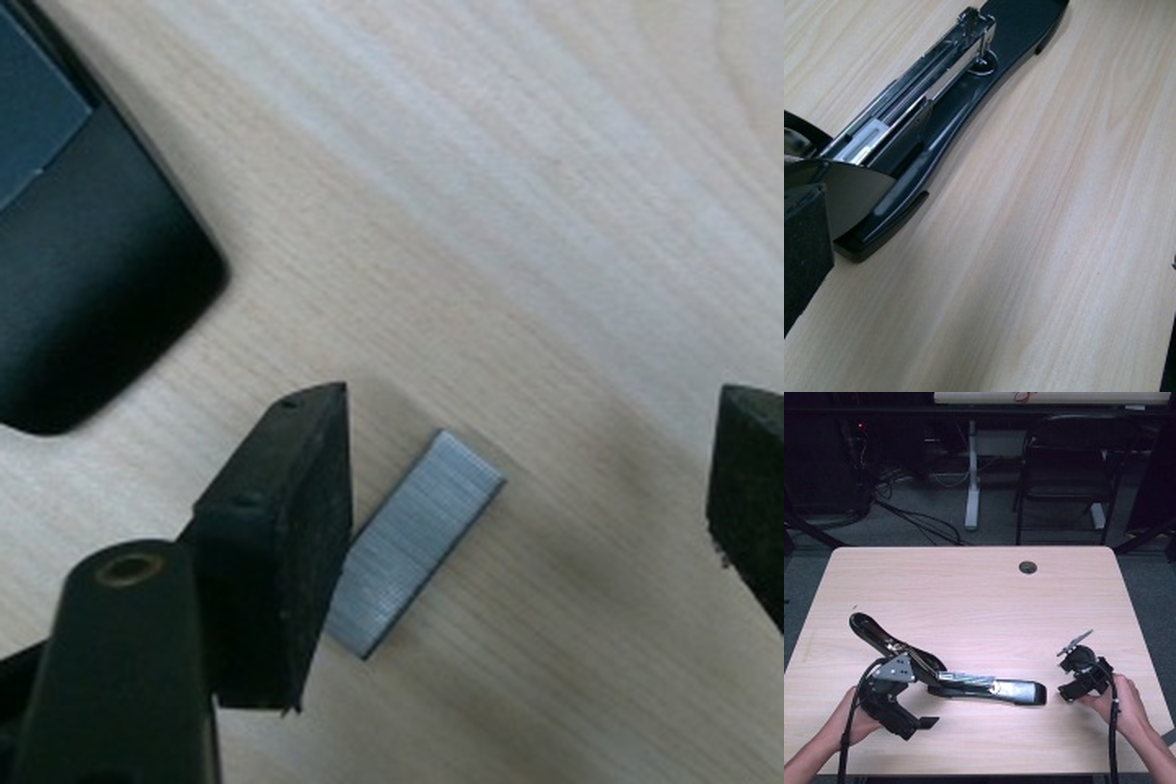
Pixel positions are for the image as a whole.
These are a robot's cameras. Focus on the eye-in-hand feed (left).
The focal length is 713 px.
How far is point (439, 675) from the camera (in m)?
0.115
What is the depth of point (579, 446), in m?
0.118
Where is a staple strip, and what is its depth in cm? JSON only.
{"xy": [416, 540], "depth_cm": 11.2}
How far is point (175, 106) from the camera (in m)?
0.113
